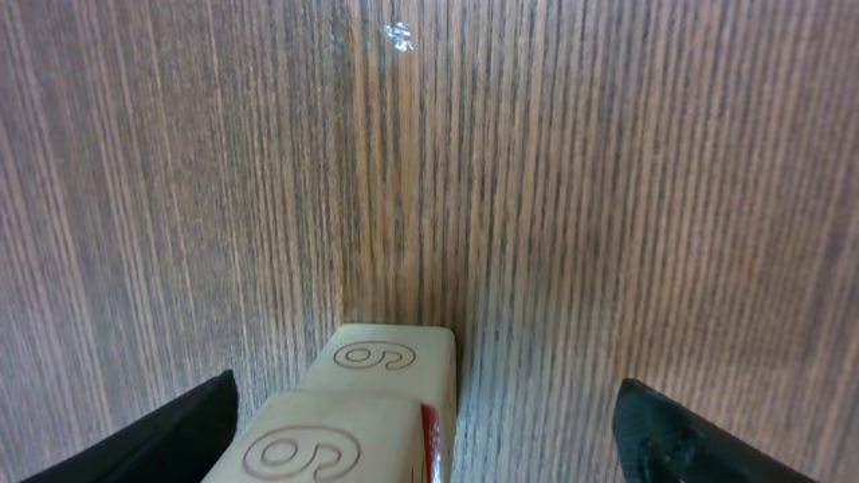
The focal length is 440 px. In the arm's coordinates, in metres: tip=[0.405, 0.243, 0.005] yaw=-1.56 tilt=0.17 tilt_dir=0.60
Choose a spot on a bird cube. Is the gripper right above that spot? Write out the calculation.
Bird cube: at (380, 360)
Spot straight below the gripper: (424, 400)
Offset right in the image ≈ -0.010 m
Offset up in the image ≈ 0.010 m
Image right, in the arm's axes = (cos(yaw), sin(yaw)) = (cos(-1.56), sin(-1.56)) = (0.011, -1.000)
Image up, in the arm's axes = (-sin(yaw), cos(yaw)) = (1.000, 0.011)
Move = offset right · image right + offset up · image up = -0.010 · (0.011, -1.000) + 0.010 · (1.000, 0.011) = (0.010, 0.010) m
Target = tip + move = (0.405, 0.243) + (0.010, 0.010) = (0.415, 0.253) m
Distance to move = √(0.010² + 0.010²) = 0.014 m
Lined up (within 0.02 m)? 0.014 < 0.02, so yes
